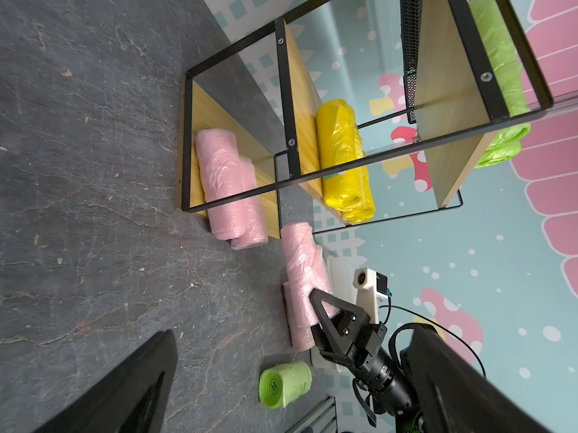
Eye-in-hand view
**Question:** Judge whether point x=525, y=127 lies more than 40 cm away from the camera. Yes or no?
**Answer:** No.

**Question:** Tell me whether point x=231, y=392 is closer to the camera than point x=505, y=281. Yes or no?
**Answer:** Yes.

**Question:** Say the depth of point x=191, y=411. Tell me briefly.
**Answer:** Looks like 28.1 cm.

